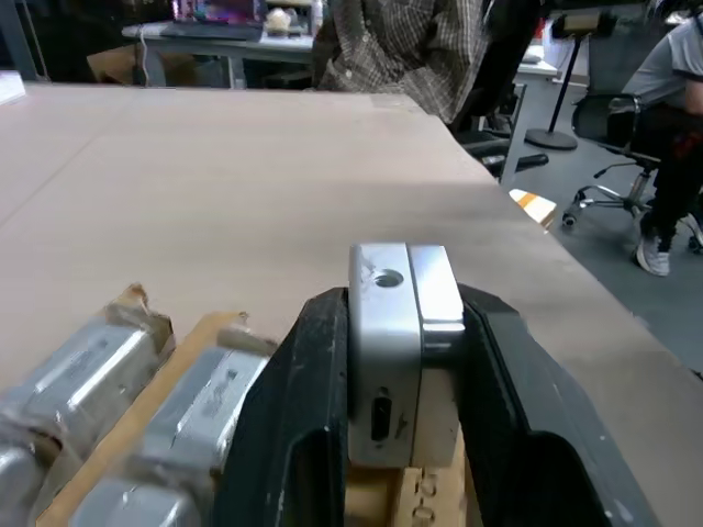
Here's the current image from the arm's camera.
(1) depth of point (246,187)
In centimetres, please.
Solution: It's about 35.9 cm away.
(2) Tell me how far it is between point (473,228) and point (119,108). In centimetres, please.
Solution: Just about 46.0 cm.
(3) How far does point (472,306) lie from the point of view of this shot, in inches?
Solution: It's 3.1 in away.
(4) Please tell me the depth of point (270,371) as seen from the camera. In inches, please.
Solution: About 2.6 in from the camera.
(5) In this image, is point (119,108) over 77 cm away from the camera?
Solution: Nope
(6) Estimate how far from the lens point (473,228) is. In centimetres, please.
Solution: 32.5 cm from the camera.
